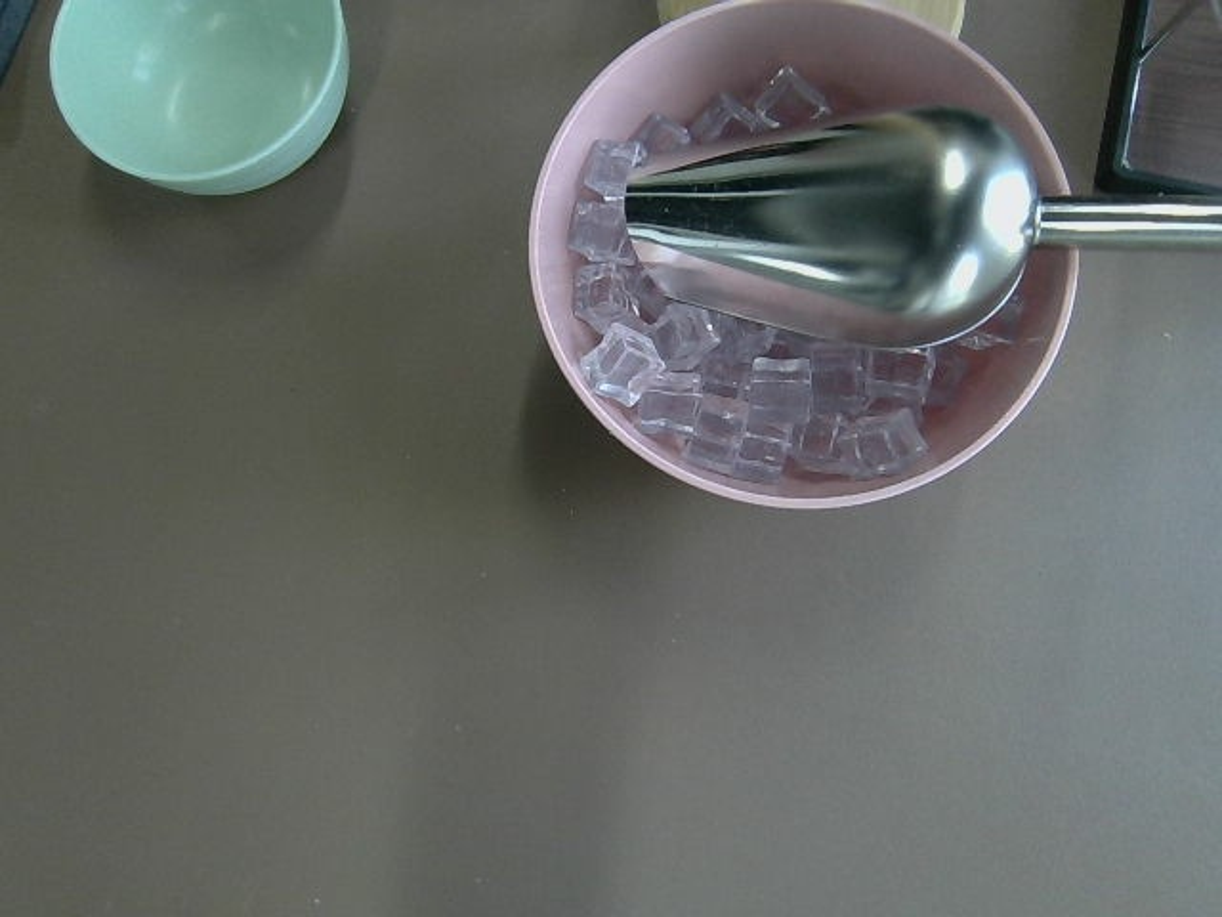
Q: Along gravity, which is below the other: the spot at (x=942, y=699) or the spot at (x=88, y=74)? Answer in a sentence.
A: The spot at (x=942, y=699) is lower.
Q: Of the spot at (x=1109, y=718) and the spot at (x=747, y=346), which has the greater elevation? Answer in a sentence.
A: The spot at (x=747, y=346) is higher.
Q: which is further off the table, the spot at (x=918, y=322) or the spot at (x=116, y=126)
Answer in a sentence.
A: The spot at (x=918, y=322) is higher.
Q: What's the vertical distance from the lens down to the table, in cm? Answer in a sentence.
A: It's 40.6 centimeters up.
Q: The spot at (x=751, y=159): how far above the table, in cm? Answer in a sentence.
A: Its height is 9.0 centimeters.
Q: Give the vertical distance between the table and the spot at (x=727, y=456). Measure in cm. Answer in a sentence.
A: It's 5.0 centimeters up.
